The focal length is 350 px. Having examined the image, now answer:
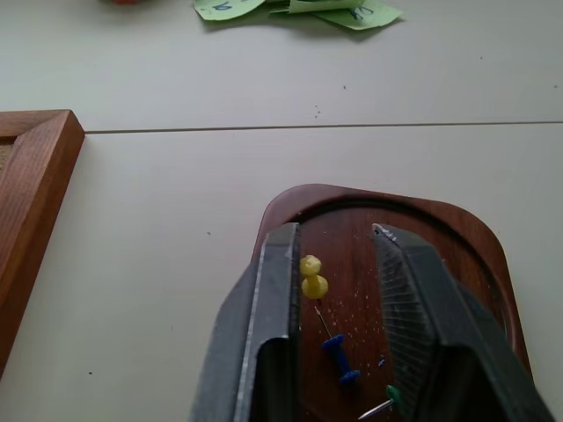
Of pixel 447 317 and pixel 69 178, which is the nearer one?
pixel 447 317

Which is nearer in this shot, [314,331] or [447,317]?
[447,317]

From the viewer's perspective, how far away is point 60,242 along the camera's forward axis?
147 mm

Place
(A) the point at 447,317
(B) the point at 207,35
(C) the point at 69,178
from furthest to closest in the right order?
(B) the point at 207,35, (C) the point at 69,178, (A) the point at 447,317

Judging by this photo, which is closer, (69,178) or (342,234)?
(342,234)

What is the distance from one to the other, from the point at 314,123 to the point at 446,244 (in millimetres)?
98

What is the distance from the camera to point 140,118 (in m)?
0.195

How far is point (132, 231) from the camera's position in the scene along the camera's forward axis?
151 mm

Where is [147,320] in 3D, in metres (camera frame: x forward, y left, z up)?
(0.129, 0.049, -0.041)

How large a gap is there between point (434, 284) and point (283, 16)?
26.7 centimetres

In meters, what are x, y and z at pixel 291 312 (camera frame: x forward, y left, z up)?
(0.062, -0.003, -0.018)

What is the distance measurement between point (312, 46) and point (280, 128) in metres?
0.093

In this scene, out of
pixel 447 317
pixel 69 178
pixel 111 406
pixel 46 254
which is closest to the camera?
pixel 447 317

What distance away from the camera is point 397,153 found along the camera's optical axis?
18.7 centimetres

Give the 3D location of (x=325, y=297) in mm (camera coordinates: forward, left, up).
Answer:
(128, -18, -32)

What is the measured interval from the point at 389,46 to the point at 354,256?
0.614 feet

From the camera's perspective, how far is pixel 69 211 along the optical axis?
15.6 cm

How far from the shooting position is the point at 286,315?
62mm

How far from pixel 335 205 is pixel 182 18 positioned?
8.23 inches

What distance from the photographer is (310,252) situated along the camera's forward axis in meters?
0.138

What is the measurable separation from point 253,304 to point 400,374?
0.121ft

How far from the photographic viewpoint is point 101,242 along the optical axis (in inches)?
5.81

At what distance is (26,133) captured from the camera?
0.527 ft
